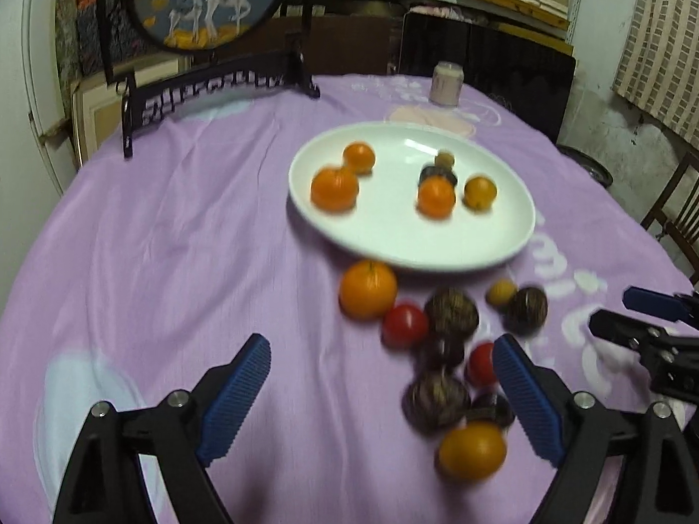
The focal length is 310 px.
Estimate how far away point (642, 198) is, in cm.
108.6
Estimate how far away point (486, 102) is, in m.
0.638
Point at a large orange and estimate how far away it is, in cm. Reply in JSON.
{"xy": [367, 292], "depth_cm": 20.3}
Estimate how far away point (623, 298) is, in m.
0.185
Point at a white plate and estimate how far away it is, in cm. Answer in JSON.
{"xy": [384, 229], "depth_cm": 28.2}
